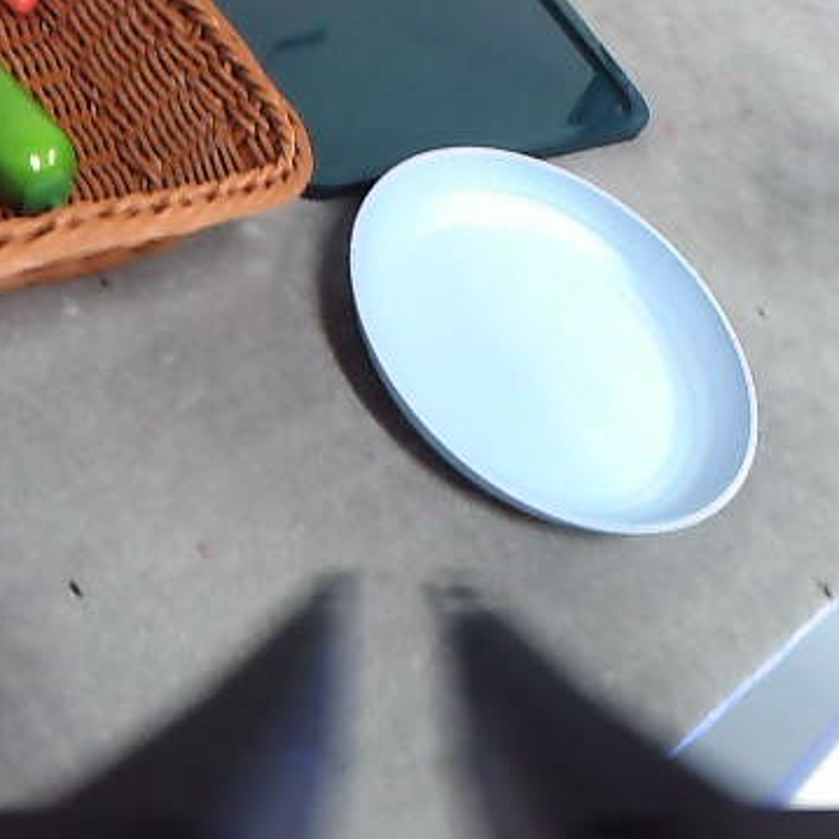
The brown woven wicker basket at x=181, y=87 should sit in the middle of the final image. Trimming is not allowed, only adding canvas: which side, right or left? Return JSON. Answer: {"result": "left"}
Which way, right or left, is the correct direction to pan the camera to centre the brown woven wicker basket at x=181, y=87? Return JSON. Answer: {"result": "left"}
